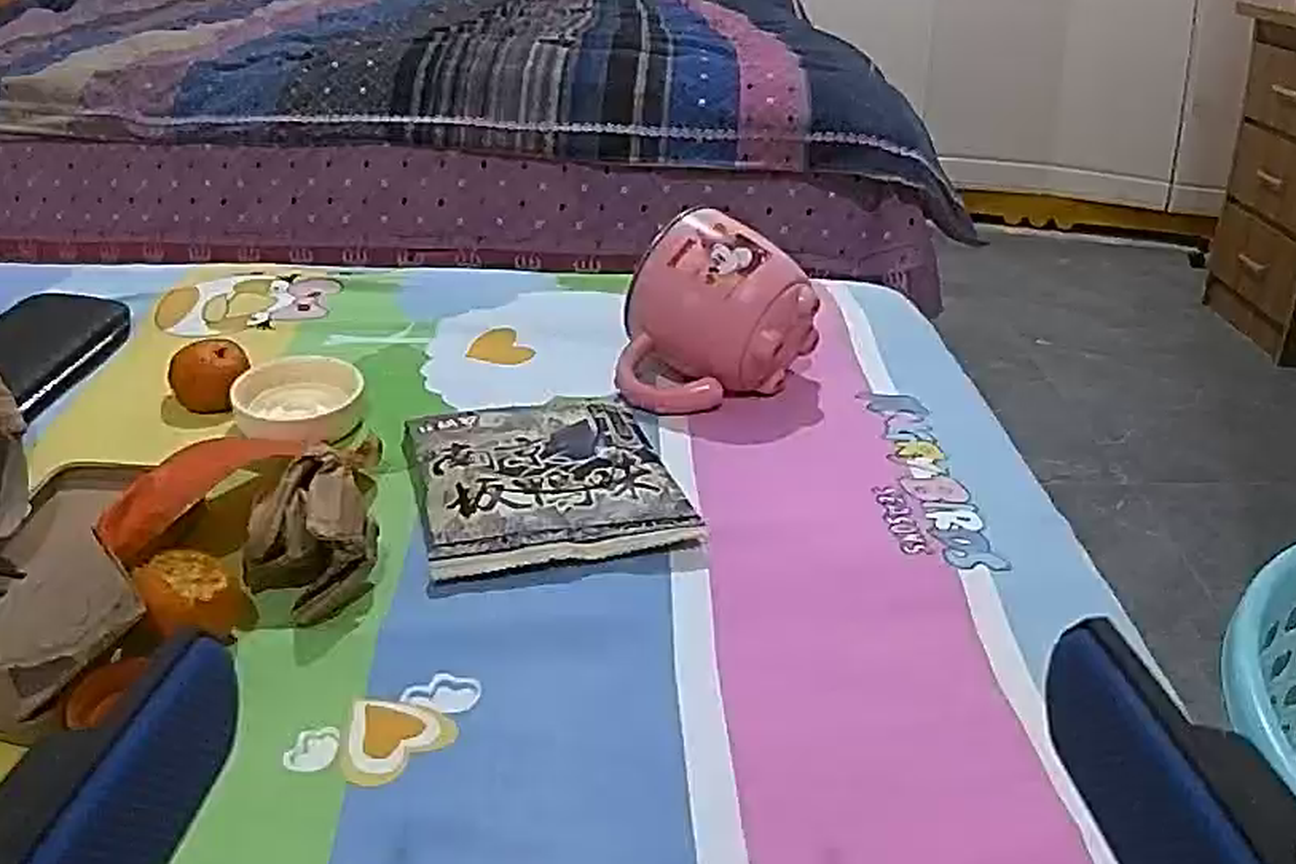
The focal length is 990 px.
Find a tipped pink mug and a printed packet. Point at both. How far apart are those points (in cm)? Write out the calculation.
Tipped pink mug: at (730, 314), depth ≈ 44.5 cm
Printed packet: at (555, 485), depth ≈ 36.4 cm
Offset across the image ≈ 9.8 cm
Depth offset = 44.5 - 36.4 = 8.1 cm
Distance = sqrt(offset across the image^2 + depth offset^2) = sqrt(9.8^2 + 8.1^2) = 12.7 cm
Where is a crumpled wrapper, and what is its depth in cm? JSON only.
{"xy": [316, 522], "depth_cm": 29.8}
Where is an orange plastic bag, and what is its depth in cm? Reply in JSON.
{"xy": [196, 482], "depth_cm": 30.4}
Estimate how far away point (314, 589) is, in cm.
30.6
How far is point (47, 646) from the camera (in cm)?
23.3
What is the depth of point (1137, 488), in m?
1.350
